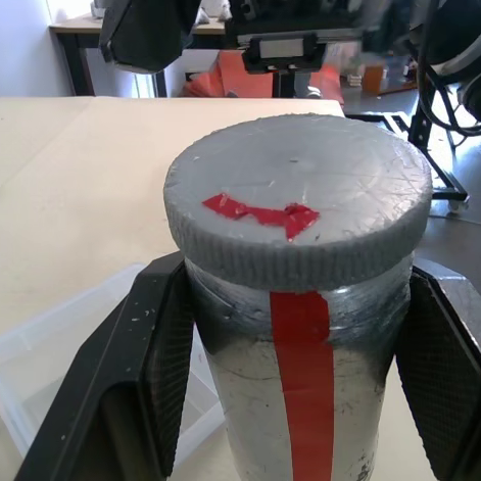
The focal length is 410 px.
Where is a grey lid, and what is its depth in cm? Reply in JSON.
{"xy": [340, 166], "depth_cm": 7.3}
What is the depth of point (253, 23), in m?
0.158
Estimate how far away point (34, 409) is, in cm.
21.8
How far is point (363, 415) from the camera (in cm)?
8.2
